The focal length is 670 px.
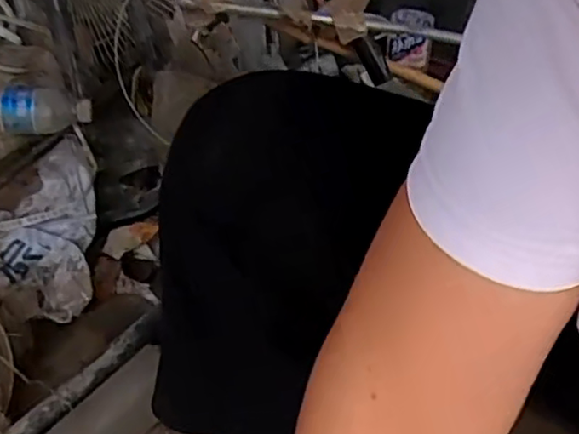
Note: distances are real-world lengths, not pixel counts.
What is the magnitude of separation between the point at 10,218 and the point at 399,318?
0.780m

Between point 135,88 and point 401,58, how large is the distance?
48.2 centimetres

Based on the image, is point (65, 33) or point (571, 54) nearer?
point (571, 54)

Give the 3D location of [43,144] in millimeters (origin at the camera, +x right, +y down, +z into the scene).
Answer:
(-344, -102, 927)

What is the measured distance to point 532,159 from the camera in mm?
217

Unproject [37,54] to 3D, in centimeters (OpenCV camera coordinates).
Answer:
(-38.4, -24.7, 100.3)

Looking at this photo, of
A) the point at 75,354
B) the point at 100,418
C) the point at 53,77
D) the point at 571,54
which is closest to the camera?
the point at 571,54

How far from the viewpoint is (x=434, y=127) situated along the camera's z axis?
26.0 centimetres

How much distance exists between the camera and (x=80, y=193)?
93.3 cm

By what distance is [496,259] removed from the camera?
0.231 meters

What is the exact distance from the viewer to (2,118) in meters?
0.873

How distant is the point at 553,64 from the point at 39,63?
0.945 metres

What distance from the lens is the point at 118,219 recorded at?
3.298ft

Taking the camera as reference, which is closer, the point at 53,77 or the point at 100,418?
the point at 100,418

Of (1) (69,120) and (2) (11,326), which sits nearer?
(2) (11,326)

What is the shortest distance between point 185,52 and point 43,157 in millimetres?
302

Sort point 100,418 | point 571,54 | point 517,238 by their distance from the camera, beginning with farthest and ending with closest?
point 100,418
point 517,238
point 571,54

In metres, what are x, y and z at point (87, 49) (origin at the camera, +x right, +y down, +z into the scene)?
(-0.327, -0.271, 1.067)

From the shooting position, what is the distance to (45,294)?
0.882 m

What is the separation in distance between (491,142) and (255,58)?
3.752 feet

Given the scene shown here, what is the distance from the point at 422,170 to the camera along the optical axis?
26.0cm

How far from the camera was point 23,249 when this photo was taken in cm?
88.8

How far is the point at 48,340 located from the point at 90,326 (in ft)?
0.173
